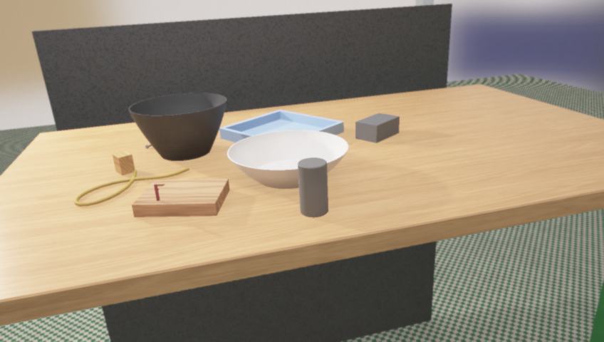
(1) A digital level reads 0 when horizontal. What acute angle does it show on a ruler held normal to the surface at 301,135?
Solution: 31°
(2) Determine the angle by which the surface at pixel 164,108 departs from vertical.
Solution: 20°
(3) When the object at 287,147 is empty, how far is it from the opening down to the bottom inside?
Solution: 1.5 in
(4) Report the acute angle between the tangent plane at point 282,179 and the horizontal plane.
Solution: 48°
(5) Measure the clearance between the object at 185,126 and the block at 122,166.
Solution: 1.6 in
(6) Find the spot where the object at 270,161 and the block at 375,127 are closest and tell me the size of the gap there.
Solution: 4.6 in
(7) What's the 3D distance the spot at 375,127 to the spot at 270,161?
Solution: 8.2 in
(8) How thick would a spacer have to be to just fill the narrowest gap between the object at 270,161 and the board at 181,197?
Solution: 0.8 in
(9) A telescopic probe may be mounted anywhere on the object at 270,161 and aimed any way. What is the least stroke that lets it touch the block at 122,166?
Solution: 6.7 in
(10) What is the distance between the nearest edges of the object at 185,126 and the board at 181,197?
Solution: 4.2 in
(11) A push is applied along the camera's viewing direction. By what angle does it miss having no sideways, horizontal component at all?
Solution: 68°
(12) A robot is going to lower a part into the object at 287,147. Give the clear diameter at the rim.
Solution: 7.0 in
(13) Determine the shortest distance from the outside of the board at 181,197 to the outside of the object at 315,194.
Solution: 4.2 in
